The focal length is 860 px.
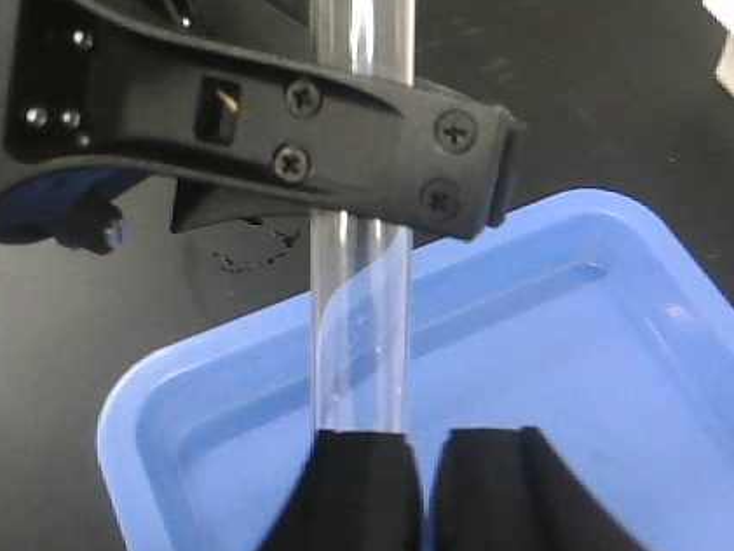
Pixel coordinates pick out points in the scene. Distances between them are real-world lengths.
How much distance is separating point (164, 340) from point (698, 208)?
277 millimetres

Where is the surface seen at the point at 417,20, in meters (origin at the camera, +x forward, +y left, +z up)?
(0.516, -0.030, 0.153)

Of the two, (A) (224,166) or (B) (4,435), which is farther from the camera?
(B) (4,435)

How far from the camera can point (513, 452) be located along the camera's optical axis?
10.8 cm

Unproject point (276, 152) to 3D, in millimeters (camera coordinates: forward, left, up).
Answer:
(148, 15, 21)

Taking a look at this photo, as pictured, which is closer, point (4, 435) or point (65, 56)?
point (65, 56)

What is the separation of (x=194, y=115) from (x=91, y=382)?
257mm

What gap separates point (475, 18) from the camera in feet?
1.696

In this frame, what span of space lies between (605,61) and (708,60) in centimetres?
6.4

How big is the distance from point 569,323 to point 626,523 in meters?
0.094

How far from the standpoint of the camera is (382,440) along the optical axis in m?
0.108

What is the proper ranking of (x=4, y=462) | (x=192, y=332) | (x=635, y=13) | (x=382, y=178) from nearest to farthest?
(x=382, y=178)
(x=4, y=462)
(x=192, y=332)
(x=635, y=13)

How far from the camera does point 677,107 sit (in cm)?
48.4

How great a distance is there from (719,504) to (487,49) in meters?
0.284

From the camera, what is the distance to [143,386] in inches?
13.64

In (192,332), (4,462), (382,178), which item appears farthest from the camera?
(192,332)

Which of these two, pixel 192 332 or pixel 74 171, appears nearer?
pixel 74 171

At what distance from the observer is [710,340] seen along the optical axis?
362 millimetres

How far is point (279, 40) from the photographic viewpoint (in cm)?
17.9

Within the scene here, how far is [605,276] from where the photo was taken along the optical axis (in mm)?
399

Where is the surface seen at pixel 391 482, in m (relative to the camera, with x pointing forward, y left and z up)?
(0.099, -0.003, -0.024)

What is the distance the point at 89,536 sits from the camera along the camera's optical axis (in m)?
0.347

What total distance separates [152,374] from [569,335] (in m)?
0.186
